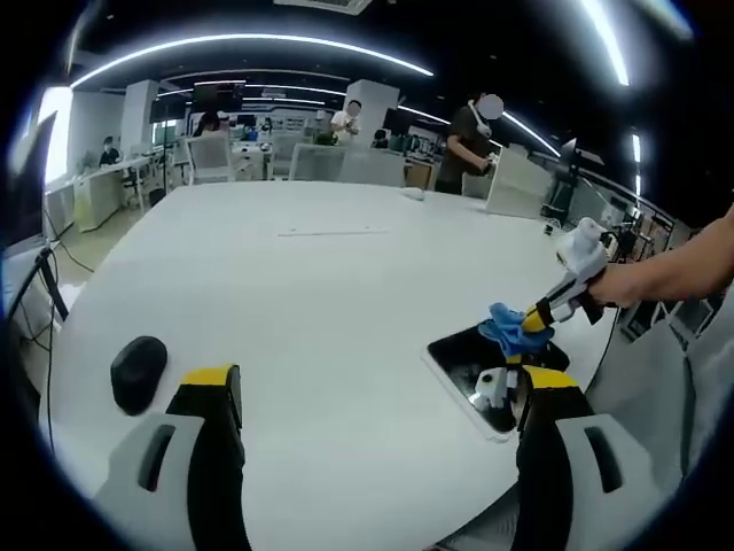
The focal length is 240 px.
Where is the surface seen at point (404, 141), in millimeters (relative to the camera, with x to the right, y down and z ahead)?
(511, -2362, 4031)

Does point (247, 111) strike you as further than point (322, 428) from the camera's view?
Yes

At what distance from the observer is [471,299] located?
455 mm

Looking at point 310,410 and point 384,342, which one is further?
point 384,342

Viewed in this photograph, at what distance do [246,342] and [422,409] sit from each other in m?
0.23

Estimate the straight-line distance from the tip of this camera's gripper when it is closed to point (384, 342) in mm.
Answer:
204

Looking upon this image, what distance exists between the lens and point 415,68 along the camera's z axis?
3774mm

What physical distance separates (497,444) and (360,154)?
1.85 m

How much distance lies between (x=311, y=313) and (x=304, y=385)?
0.404 feet

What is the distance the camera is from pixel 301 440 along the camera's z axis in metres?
0.18

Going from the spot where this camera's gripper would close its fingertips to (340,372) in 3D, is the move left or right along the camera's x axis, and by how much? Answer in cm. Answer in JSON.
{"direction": "left", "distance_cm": 4.1}

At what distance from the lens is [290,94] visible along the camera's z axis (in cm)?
467.0

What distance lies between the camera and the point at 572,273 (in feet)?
0.96

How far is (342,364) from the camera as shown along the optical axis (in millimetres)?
278

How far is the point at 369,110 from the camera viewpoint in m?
4.72

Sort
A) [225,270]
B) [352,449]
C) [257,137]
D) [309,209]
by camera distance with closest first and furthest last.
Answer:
[352,449], [225,270], [309,209], [257,137]

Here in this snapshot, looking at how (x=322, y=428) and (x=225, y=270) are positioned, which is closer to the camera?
(x=322, y=428)

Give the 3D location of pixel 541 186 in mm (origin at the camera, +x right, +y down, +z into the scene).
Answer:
(1169, -588, 1353)

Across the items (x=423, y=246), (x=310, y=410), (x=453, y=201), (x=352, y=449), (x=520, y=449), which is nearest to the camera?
(x=520, y=449)

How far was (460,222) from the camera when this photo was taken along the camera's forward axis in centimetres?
94.8

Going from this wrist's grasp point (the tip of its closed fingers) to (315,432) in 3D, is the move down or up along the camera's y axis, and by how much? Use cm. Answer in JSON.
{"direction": "down", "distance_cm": 11.0}

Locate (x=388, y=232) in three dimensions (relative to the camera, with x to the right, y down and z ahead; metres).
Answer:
(0.033, -0.107, 0.693)

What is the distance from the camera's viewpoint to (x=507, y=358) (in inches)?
12.19

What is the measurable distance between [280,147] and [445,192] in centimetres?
212.1

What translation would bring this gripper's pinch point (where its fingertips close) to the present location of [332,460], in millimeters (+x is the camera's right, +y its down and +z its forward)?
(-39, 127, 47)

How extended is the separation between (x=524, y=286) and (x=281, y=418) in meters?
0.60

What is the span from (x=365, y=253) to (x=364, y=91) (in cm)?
565.8
